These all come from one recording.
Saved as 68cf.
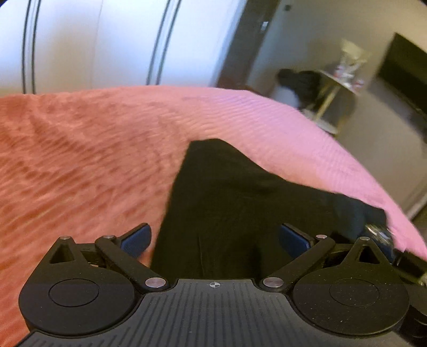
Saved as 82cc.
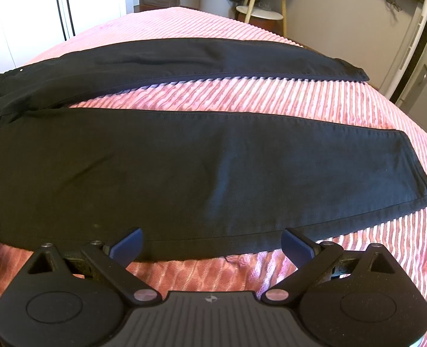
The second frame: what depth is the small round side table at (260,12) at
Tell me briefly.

140.2 cm.

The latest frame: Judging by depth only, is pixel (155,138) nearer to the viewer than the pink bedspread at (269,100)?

yes

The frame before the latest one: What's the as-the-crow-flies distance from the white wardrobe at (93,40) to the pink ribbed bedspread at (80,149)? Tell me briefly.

I get 98.7 cm.

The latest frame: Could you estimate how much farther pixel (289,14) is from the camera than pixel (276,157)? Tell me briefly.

Around 114.1 cm, I think.

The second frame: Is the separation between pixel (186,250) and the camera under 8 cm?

no

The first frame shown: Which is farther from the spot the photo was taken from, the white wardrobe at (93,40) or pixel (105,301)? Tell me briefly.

The white wardrobe at (93,40) sits farther back.

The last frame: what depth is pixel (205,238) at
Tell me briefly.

About 20.0 cm.

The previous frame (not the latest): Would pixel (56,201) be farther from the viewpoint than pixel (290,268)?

yes

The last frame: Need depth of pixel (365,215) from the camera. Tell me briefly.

Pixel (365,215) sits about 22.0 cm away.

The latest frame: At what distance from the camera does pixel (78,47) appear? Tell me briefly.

Approximately 42.8 cm.

